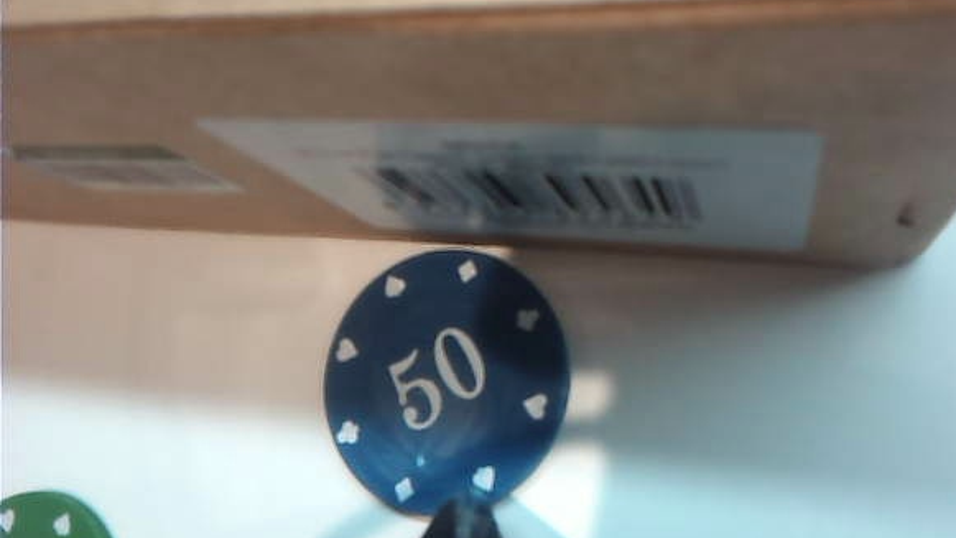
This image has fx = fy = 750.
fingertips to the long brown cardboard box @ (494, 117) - 6 centimeters
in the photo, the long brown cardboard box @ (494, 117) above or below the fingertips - above
